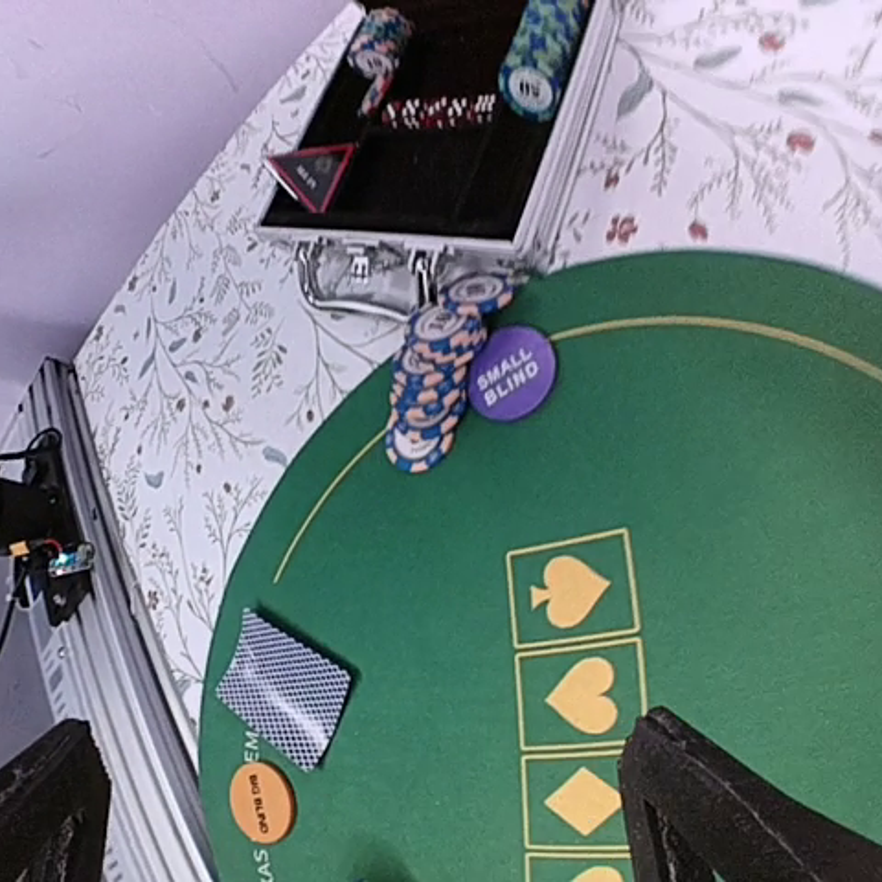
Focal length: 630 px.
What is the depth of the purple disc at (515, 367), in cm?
29.9
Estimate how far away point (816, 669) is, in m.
0.175
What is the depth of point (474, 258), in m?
0.299
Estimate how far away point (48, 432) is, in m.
0.579
